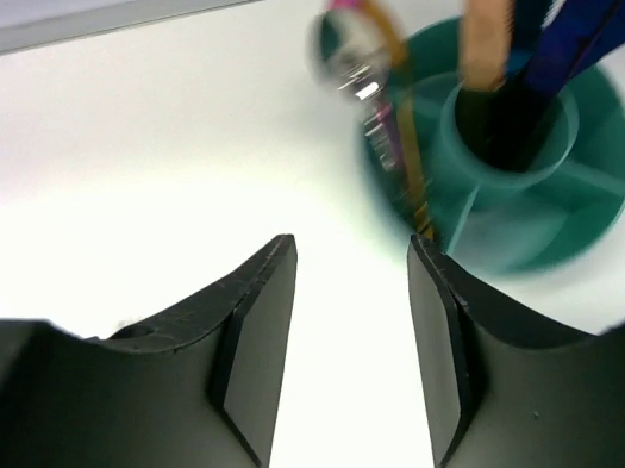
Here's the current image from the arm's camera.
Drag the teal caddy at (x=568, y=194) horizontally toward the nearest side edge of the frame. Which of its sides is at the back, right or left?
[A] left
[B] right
[A] left
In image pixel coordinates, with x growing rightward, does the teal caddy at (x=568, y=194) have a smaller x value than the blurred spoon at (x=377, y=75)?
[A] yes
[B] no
[B] no
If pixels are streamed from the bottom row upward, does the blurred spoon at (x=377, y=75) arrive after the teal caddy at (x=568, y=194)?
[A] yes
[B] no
[A] yes
